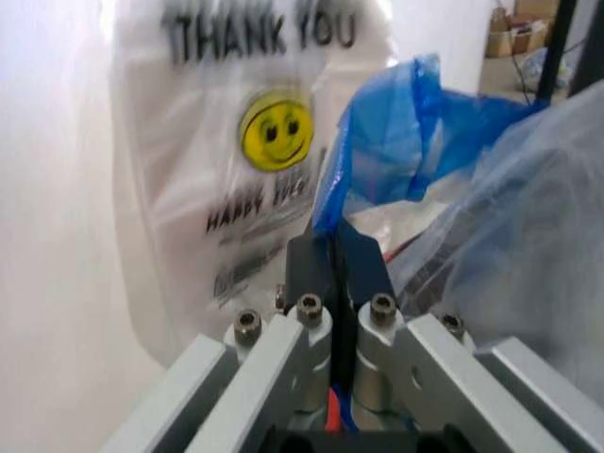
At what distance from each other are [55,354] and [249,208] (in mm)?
247

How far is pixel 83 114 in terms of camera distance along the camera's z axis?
0.293m

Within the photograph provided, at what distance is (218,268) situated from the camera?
0.353 m

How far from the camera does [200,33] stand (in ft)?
0.937

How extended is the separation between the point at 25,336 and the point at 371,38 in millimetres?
445

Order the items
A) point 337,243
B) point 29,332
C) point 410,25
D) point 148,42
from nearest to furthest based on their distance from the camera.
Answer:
point 337,243 → point 148,42 → point 29,332 → point 410,25

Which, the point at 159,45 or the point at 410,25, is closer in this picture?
the point at 159,45

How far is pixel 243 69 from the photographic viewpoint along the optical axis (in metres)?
0.324

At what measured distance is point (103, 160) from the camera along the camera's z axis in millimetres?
312

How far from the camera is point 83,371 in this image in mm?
362

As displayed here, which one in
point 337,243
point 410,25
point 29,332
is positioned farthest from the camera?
point 410,25

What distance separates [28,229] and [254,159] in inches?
8.90

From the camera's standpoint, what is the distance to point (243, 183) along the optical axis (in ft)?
1.144

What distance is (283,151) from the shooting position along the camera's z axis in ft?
1.230

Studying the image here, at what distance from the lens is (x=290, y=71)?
35.9 centimetres

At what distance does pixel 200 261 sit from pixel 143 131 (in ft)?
0.386

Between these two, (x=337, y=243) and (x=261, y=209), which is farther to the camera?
(x=261, y=209)

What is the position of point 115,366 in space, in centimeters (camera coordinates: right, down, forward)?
(-23.0, 12.8, 38.1)

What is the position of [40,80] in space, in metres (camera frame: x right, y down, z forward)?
(-0.230, -0.099, 0.270)

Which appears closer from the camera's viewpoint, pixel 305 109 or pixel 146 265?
pixel 146 265

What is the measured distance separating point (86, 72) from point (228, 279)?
210 mm

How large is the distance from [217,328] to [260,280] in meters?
0.069

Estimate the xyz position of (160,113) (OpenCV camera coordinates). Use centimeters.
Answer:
(-12.4, -7.8, 27.3)
